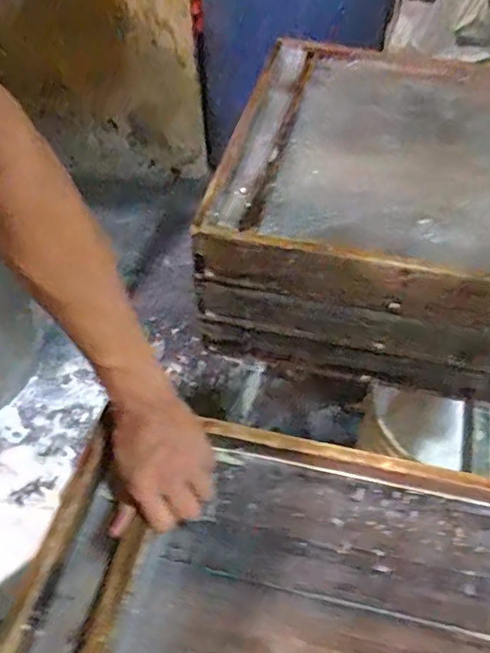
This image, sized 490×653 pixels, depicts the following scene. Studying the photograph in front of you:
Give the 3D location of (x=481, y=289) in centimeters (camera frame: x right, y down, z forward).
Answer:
(29.2, -4.2, 67.5)

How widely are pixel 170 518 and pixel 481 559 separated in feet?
0.922

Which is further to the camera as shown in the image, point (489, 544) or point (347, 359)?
point (347, 359)

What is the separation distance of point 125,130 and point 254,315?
1247 mm

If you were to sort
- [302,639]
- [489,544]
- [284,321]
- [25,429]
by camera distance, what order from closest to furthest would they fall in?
[302,639] < [489,544] < [284,321] < [25,429]

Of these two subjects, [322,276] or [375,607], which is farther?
[322,276]

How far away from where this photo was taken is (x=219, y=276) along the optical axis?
2.554ft

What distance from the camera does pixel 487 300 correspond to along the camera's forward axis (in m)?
0.683

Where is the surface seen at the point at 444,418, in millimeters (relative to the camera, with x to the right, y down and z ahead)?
(361, 169, 955)

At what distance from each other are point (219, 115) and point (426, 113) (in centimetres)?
110.4

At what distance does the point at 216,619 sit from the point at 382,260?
0.453 metres

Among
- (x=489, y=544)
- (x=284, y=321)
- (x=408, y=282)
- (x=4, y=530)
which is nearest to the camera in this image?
(x=489, y=544)

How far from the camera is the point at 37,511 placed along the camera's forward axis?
1.279m

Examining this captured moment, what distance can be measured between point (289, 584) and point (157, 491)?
14.1 cm

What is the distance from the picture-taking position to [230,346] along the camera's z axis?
2.918ft

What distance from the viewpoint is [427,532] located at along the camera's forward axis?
47.6cm

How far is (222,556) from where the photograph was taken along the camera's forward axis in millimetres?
467

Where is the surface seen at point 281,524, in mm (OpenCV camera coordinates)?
(34, 186, 488)

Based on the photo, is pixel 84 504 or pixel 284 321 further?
pixel 284 321

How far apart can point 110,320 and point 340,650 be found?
0.326 m

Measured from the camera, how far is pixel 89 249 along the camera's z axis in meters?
0.421

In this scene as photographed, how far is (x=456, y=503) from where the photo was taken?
0.495m

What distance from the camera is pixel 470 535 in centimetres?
47.2
